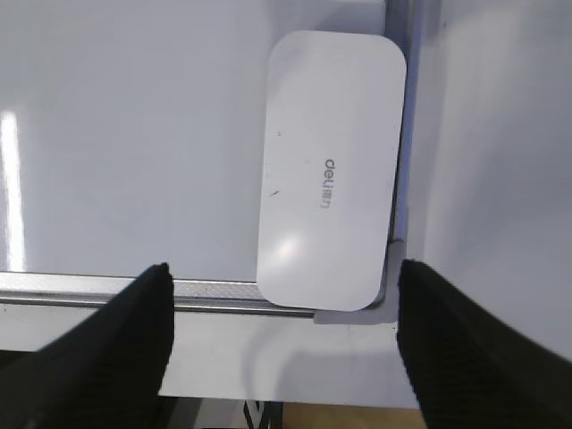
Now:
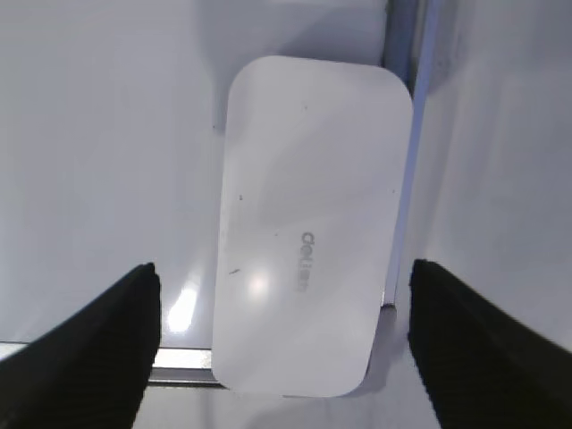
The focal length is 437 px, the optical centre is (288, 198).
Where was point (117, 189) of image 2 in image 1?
[183, 145]
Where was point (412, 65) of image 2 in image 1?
[407, 40]
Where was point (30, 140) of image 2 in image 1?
[122, 107]
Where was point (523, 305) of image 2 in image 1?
[517, 246]
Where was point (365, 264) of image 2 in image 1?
[375, 185]
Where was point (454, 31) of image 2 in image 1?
[440, 17]
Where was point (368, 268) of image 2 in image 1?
[378, 189]
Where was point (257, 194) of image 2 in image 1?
[291, 130]
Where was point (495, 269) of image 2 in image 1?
[490, 213]
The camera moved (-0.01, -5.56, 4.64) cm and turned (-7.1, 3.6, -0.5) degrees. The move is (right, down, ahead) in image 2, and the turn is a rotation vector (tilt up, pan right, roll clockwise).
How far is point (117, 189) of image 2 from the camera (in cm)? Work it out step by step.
Same point in image 1: (183, 145)
Lens distortion: small
Without the rotation = (183, 145) rotated by (7.1, -3.6, 0.5) degrees = (151, 86)
Disparity in y = 86 - 189 = -103 px
Pixels from centre = 86 - 198 = -112 px
Depth = (focal length × move down - pixels from centre × move ahead) / disparity = (437 × (-5.56) - (-112) × 4.64) / (-103) = (-2429.72 - (-519.68)) / (-103) = -1910.04 / (-103) = 18.5 cm
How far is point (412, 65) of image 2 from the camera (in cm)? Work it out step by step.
Same point in image 1: (407, 40)
Lens distortion: small
Without the rotation = (407, 40) rotated by (7.1, -3.6, 0.5) degrees = (385, -20)
Disparity in y = -20 - 65 = -85 px
Pixels from centre = -20 - 198 = -218 px
Depth = (focal length × move down - pixels from centre × move ahead) / disparity = (437 × (-5.56) - (-218) × 4.64) / (-85) = (-2429.72 - (-1011.52)) / (-85) = -1418.2 / (-85) = 16.7 cm
